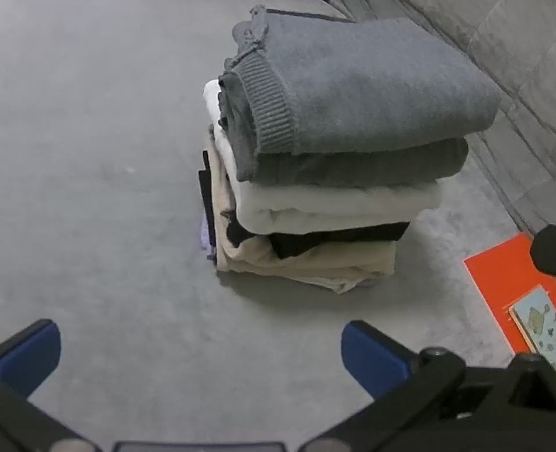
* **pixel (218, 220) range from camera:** 39.1 cm
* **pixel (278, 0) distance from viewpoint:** 87.2 cm
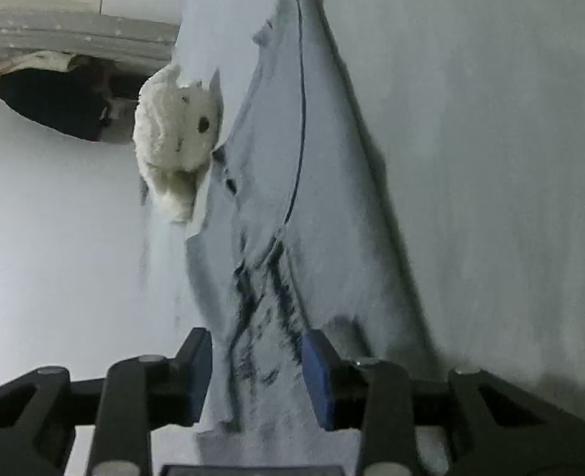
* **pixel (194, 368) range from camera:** 10.4 cm
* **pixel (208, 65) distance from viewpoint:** 75.9 cm
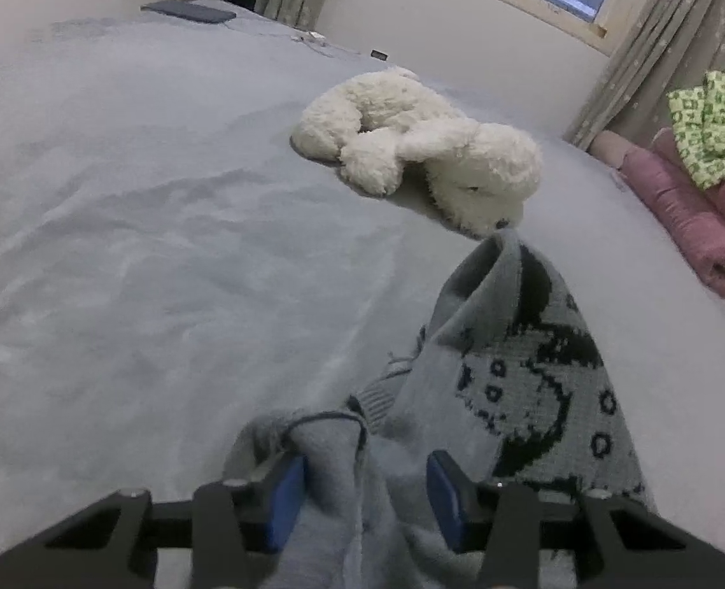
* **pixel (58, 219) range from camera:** 28.2 cm
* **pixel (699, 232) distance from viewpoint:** 81.1 cm
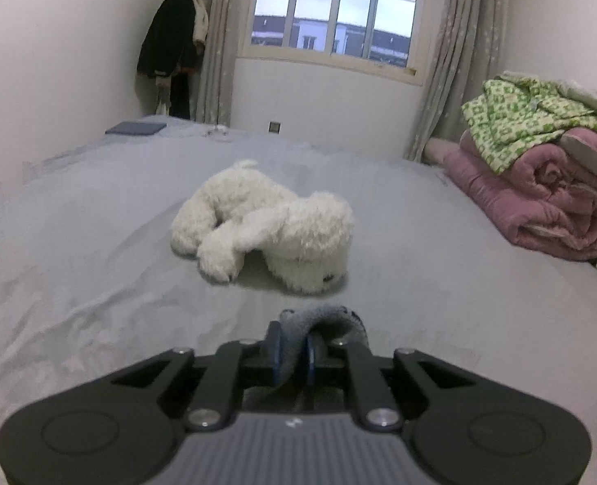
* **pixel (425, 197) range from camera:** 85.0 cm
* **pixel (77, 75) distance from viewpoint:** 123.5 cm
